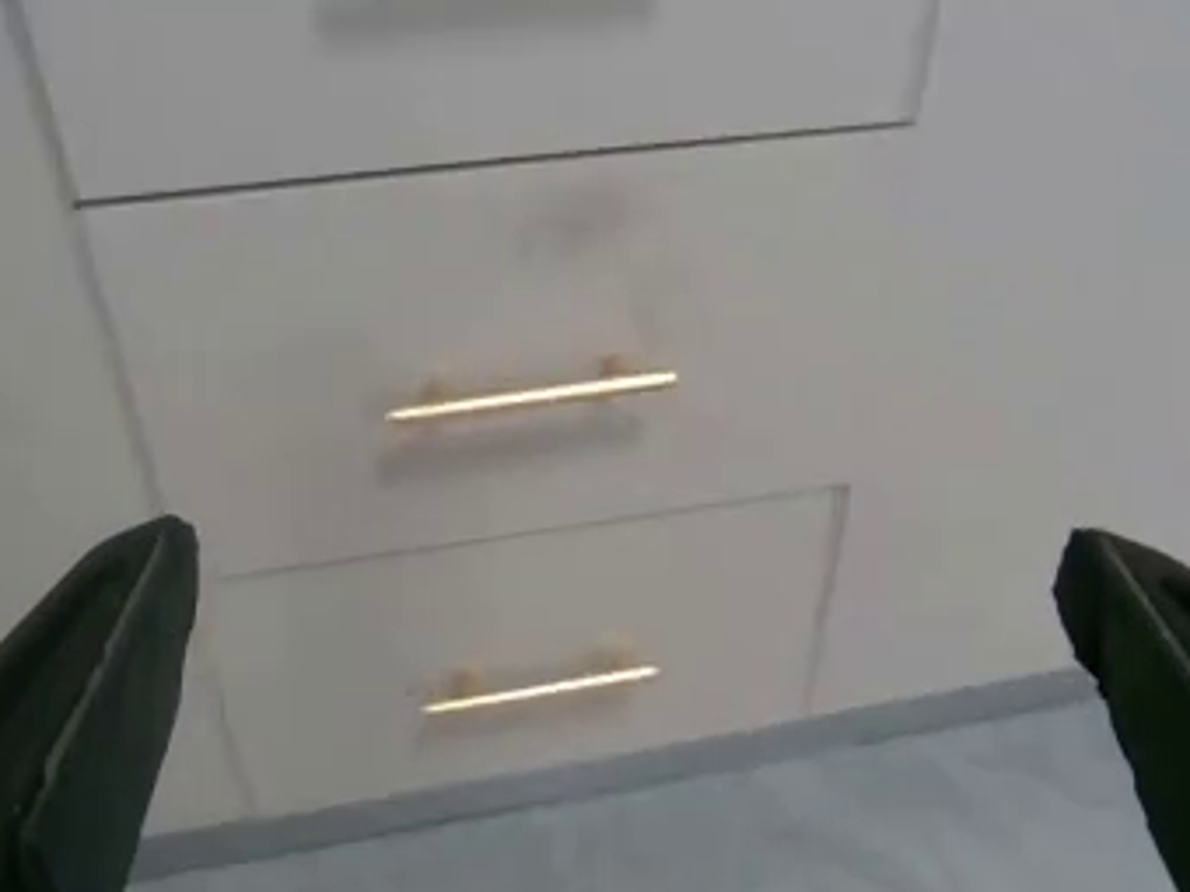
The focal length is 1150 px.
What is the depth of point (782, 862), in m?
0.867
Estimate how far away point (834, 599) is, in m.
0.818
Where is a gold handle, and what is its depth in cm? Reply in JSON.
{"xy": [621, 379], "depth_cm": 63.0}
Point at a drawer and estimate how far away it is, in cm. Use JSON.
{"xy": [243, 68], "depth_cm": 48.7}
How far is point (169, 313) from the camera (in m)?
0.549
